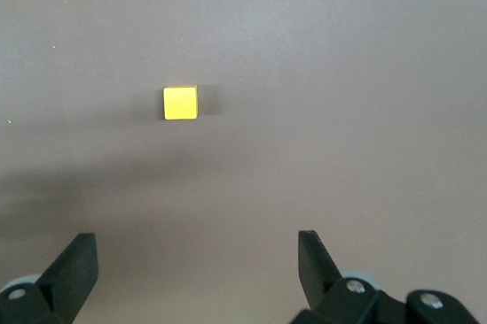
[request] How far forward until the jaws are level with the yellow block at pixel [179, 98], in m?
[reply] 0.381 m
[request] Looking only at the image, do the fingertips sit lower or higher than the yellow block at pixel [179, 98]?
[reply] lower
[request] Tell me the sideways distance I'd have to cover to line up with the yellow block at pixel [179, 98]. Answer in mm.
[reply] left: 49 mm
